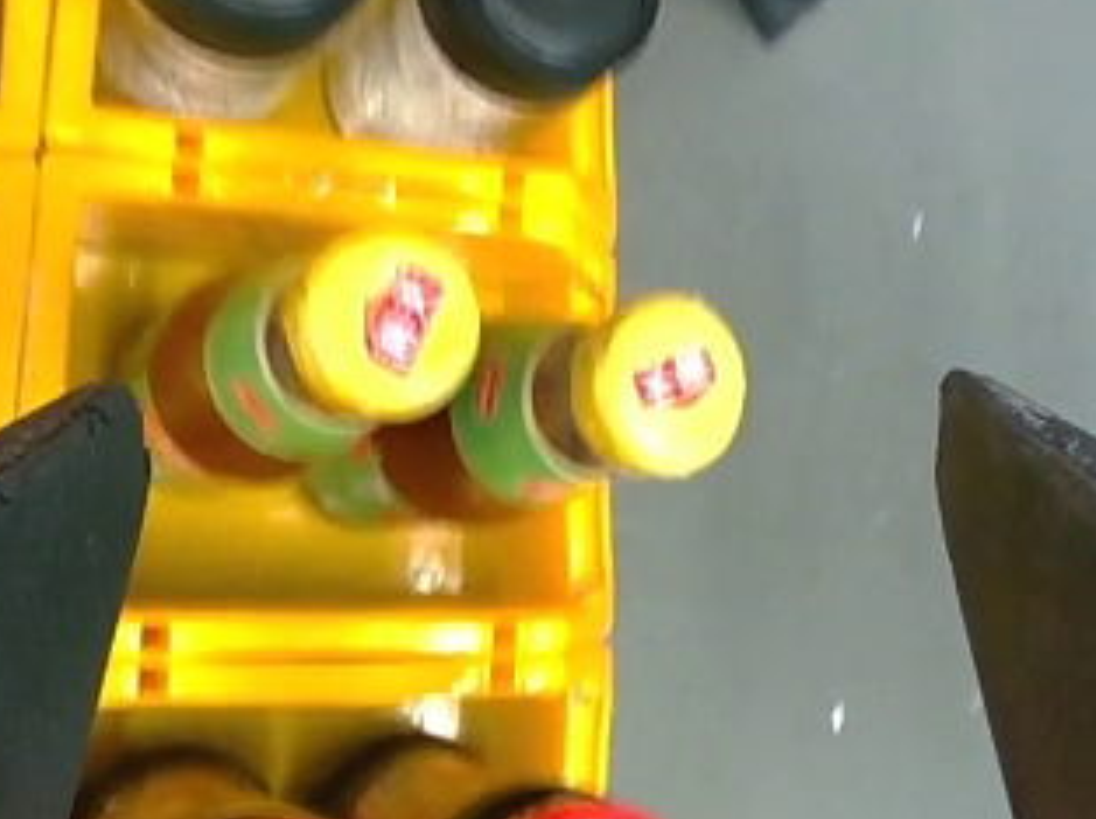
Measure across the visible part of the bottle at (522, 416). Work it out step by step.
Real size ≈ 3.9 cm
Edge pixels: (502, 328), (544, 505)
Size in pixels = sqrt((544 - 502)^2 + (505 - 328)^2) = 182 px
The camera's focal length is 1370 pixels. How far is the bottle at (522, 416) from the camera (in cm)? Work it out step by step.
Distance from the camera = focal length * real size / size in pixels = 1370 * 3.9 / 182 = 29.4 cm
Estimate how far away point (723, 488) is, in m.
0.48
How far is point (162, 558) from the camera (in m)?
0.39
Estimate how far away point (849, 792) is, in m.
0.47
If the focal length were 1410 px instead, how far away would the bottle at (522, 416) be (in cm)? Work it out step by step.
Distance from the camera = focal length * real size / size in pixels = 1410 * 3.9 / 182 = 30.2 cm
